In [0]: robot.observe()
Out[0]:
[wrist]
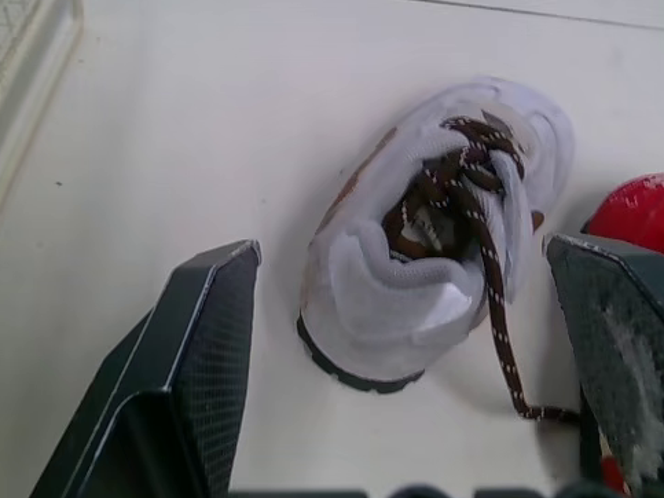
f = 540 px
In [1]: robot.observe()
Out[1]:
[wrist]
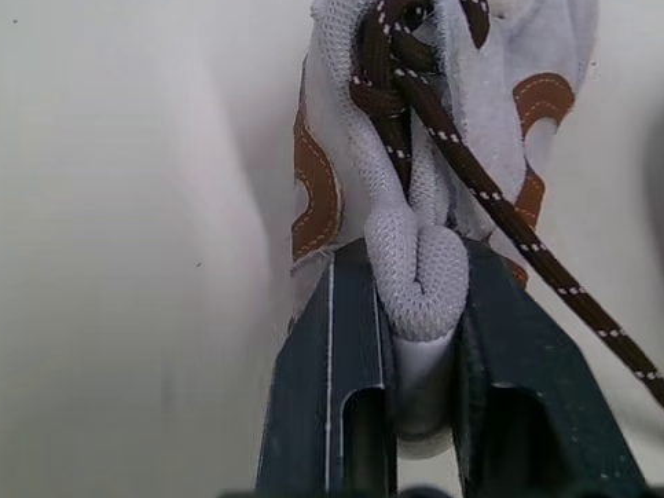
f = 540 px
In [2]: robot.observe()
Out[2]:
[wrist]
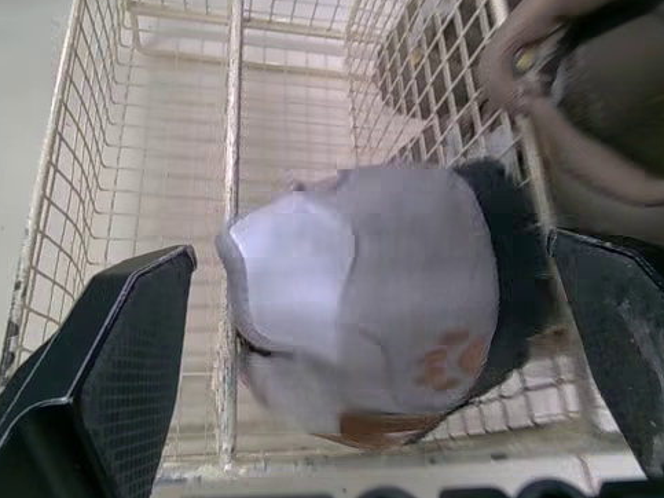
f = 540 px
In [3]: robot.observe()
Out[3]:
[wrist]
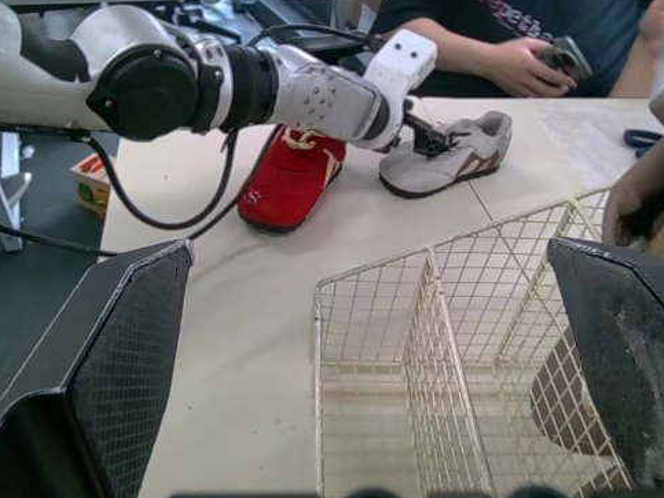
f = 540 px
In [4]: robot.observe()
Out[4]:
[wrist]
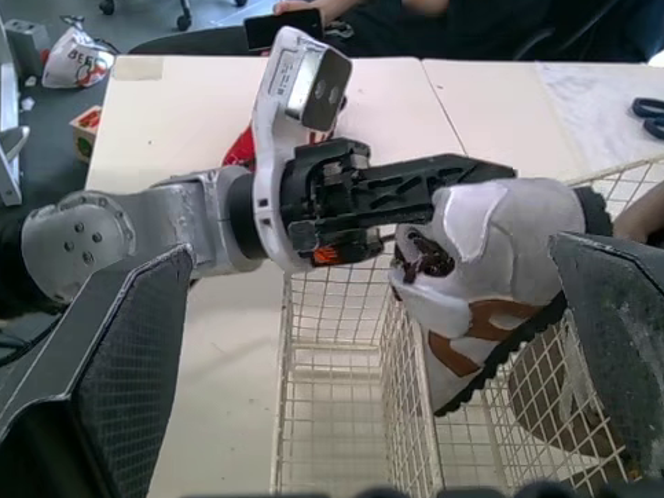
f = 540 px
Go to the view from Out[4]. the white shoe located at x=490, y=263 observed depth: 7.9 inches.
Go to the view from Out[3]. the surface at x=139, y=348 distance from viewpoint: 3.0 inches.
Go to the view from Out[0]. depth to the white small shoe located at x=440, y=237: 6.2 inches.
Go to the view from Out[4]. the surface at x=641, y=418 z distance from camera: 3.0 inches.
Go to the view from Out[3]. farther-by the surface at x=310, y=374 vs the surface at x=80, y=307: 13.1 inches.
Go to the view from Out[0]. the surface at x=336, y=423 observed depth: 6.8 inches.
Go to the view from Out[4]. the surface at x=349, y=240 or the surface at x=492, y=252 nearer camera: The surface at x=492, y=252.
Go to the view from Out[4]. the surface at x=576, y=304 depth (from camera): 3.8 inches.
